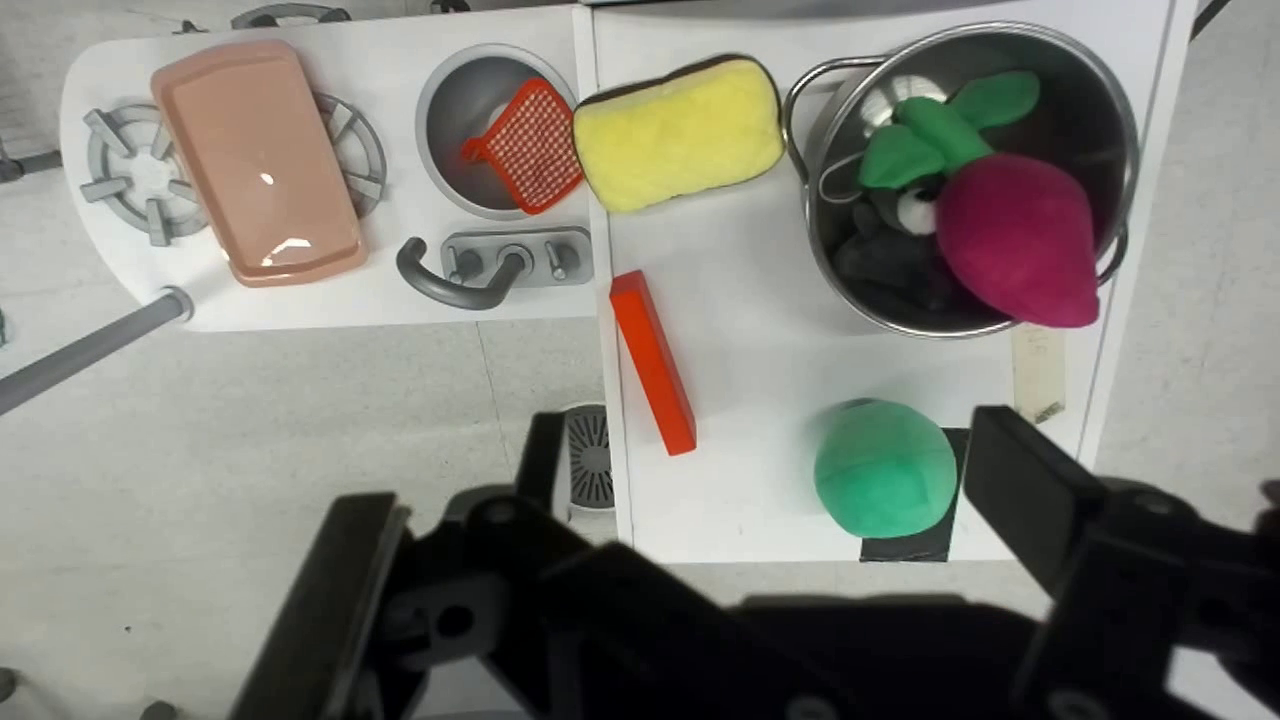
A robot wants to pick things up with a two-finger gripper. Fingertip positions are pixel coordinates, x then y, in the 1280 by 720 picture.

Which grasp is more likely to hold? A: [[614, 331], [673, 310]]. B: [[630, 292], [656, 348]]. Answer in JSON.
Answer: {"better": "A", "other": "too_narrow"}

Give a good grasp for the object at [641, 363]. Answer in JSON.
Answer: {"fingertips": [[623, 367], [692, 347]]}

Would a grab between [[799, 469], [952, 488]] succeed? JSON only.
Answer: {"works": true}

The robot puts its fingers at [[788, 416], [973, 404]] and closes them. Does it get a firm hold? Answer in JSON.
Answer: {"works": false, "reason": "slips"}

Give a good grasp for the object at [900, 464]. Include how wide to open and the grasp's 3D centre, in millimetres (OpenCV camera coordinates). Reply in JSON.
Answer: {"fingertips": [[795, 495], [969, 433]], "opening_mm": 88, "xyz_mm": [119, 52, 362]}

